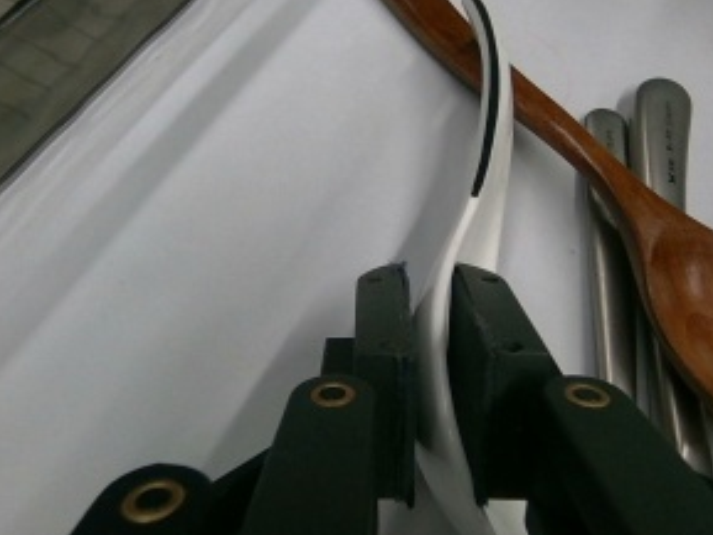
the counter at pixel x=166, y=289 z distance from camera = 12.3 cm.
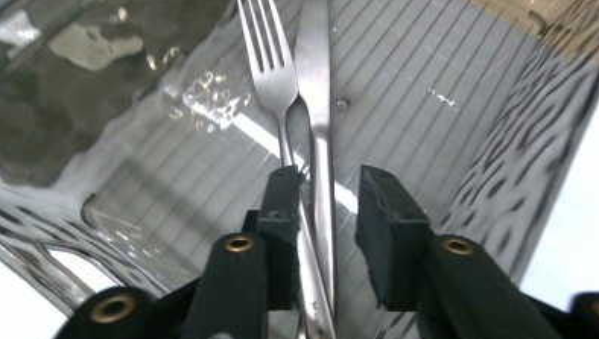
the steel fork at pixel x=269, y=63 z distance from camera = 18.4 cm.
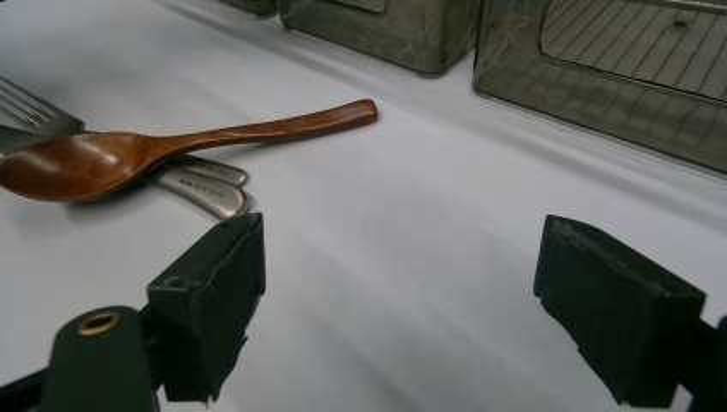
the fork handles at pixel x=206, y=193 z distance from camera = 17.8 cm.
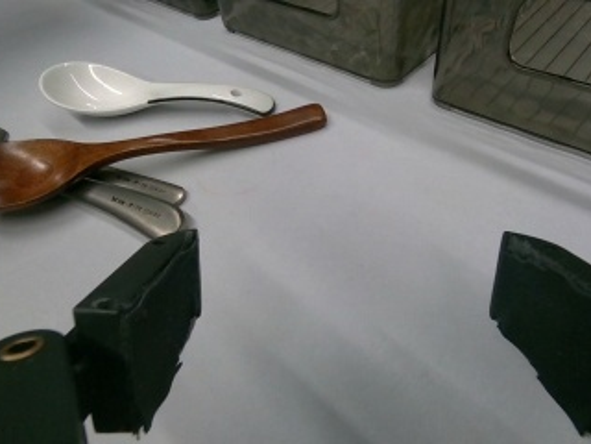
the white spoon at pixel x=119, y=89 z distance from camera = 23.7 cm.
